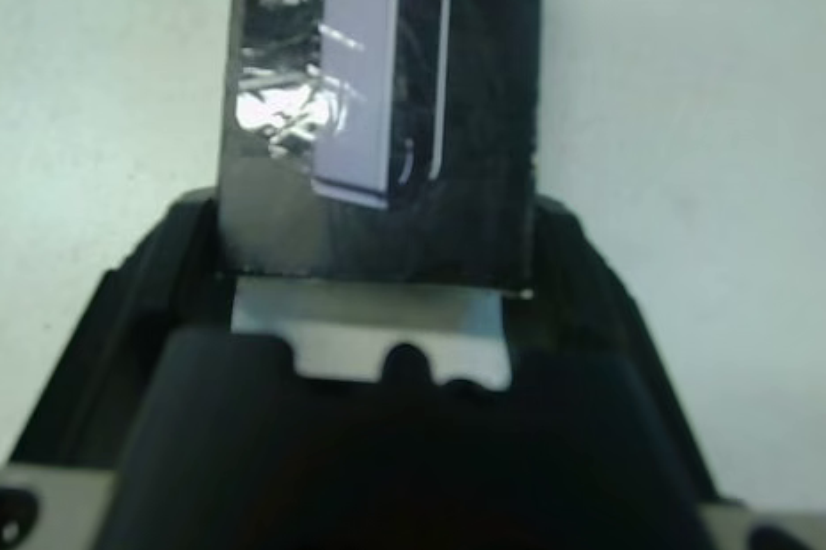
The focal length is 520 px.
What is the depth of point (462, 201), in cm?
9.1
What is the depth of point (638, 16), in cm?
15.7
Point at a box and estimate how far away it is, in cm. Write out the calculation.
Location: (382, 105)
Endpoints: (231, 43), (536, 54)
Size in pixels = √((536 - 231)² + (54 - 43)²) = 305 px
Real size ≈ 5.6 cm
Depth = focal length · real size / size in pixels = 520 · 5.6 / 305 = 9.5 cm
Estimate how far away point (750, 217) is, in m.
0.153
